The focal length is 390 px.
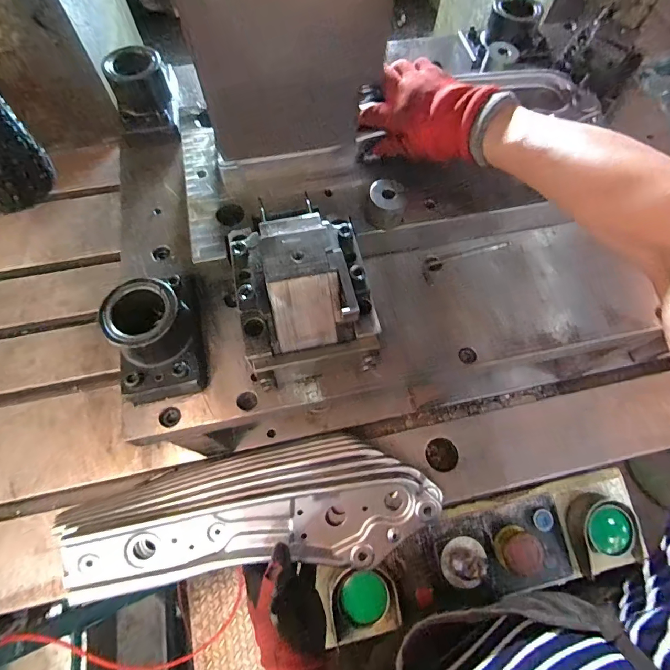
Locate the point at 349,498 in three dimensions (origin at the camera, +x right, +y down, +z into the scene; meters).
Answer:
(0.018, 0.209, 0.500)

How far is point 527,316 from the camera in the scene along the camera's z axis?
17.57 inches

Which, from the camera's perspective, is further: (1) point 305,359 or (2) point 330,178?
(2) point 330,178

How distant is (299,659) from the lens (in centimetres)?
38.5

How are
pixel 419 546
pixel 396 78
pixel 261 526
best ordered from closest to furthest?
pixel 396 78
pixel 261 526
pixel 419 546

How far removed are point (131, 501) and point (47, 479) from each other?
0.180 meters

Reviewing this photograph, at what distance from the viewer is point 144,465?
1.893 feet

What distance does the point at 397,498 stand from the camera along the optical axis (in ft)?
1.662

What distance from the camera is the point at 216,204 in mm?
438

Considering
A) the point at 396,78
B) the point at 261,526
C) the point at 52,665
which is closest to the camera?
the point at 396,78

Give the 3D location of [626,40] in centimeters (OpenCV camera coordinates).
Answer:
(38.7, -39.1, 51.8)

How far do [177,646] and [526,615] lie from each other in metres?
1.500

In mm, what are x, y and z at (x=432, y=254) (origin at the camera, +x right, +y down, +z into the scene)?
(118, -97, 473)

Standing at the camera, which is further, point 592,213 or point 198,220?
point 198,220

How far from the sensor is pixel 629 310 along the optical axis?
426mm

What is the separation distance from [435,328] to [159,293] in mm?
293

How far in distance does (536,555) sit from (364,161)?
578mm

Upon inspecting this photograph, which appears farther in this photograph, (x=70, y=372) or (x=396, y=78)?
(x=70, y=372)

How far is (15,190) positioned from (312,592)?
49.1 centimetres

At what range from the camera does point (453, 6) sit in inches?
44.99

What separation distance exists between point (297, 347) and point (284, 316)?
3.3 cm

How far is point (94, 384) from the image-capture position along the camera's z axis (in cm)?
64.8

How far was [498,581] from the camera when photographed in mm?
560
